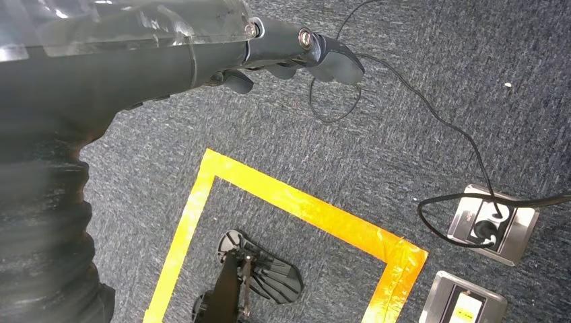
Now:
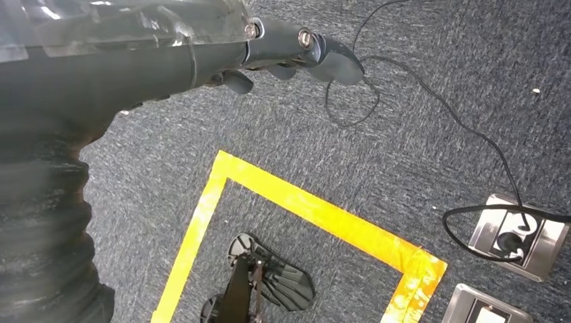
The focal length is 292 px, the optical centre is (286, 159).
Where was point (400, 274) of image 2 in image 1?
[384, 264]
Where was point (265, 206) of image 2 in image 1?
[253, 202]
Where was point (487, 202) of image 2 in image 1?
[463, 192]
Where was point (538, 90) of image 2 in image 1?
[509, 84]
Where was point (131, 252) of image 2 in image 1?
[122, 252]
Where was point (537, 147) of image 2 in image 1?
[509, 138]
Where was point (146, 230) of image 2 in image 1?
[136, 230]
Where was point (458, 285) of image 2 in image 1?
[438, 272]
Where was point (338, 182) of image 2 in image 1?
[323, 177]
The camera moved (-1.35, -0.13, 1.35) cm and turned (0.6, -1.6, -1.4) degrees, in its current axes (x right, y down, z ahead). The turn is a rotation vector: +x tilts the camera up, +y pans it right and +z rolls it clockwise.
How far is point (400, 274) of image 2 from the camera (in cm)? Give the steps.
In image 1: (384, 264)
Lens distortion: small
With the camera's turn undone = (384, 264) rotated by (-0.6, 1.6, 1.4) degrees = (391, 271)
Shift in x = 391 - 400 = -9 px, too small to triangulate
Depth ≈ 55.2 cm
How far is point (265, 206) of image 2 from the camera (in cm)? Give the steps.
In image 1: (253, 202)
Lens distortion: small
With the camera's turn undone = (253, 202) rotated by (-0.6, 1.6, 1.4) degrees = (260, 204)
Shift in x = 260 - 265 = -5 px, too small to triangulate
Depth ≈ 68.6 cm
